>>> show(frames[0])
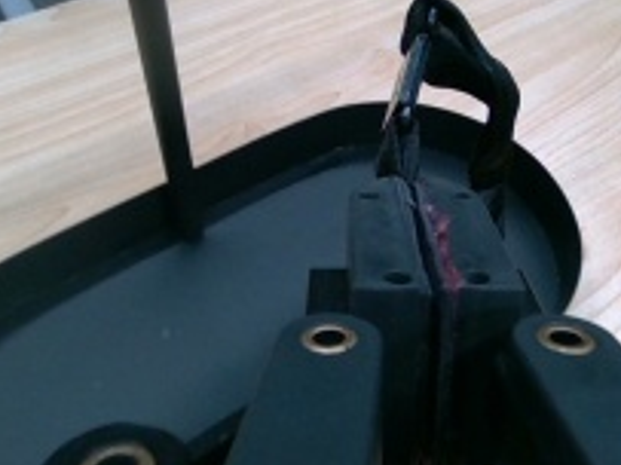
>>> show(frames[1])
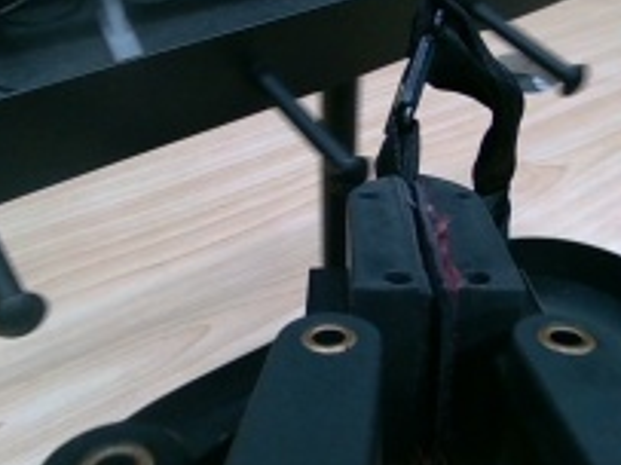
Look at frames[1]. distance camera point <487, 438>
8.3 cm, roughly.
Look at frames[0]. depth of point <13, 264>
Approximately 27.5 cm.
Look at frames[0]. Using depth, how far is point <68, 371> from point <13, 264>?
They're about 4.9 cm apart.
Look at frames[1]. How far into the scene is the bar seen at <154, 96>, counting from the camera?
Roughly 14.1 cm from the viewpoint.
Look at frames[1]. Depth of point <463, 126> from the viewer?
Roughly 42.1 cm.
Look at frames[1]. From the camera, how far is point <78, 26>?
About 165.5 cm from the camera.
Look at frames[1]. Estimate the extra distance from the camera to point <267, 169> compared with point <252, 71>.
It's 25.1 cm farther away.
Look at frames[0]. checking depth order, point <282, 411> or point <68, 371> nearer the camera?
I'd say point <282, 411>.
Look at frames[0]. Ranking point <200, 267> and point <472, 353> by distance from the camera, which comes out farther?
Point <200, 267> is further away.
